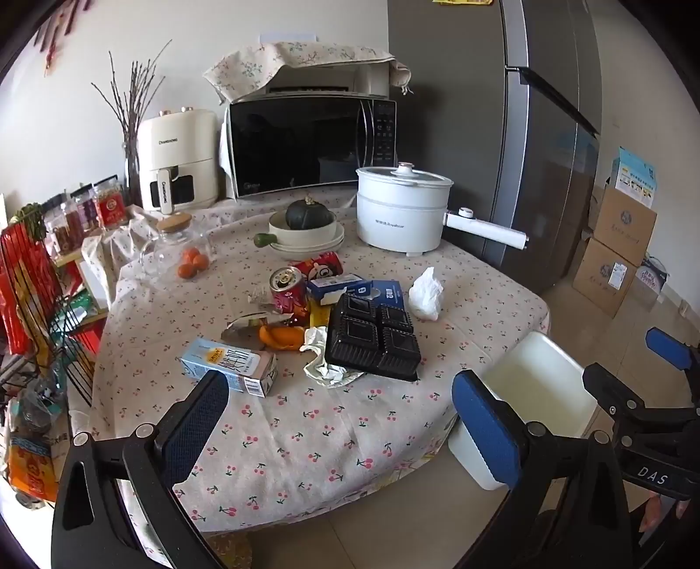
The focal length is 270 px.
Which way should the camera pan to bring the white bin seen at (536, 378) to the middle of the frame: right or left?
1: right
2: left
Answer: 1
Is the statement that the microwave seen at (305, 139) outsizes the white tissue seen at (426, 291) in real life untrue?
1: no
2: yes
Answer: 1
